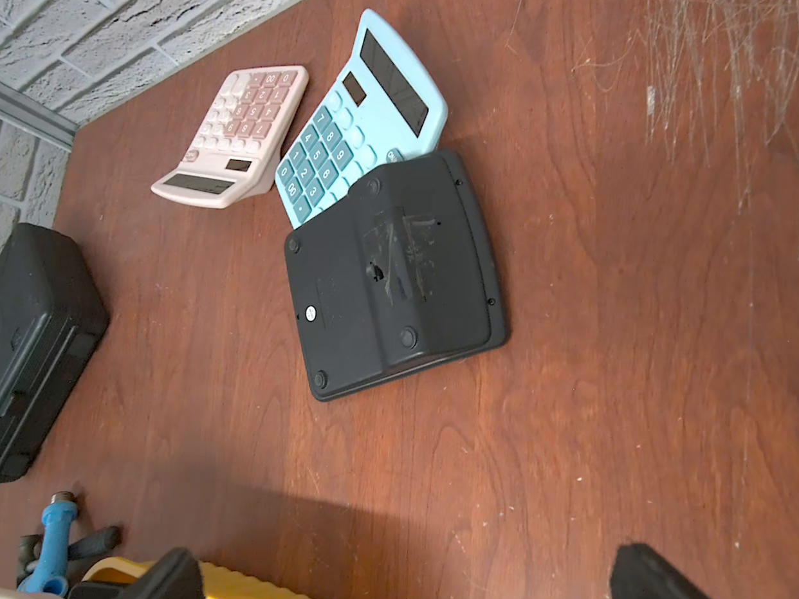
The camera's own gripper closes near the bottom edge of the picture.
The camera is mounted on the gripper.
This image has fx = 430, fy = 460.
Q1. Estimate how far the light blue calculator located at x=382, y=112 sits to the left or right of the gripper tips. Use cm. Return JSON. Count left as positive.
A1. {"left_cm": 2.2}

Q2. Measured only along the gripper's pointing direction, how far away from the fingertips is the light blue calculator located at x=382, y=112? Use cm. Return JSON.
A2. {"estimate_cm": 26.7}

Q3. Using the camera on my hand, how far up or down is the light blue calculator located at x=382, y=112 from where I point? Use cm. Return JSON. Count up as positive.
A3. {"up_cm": 7.7}

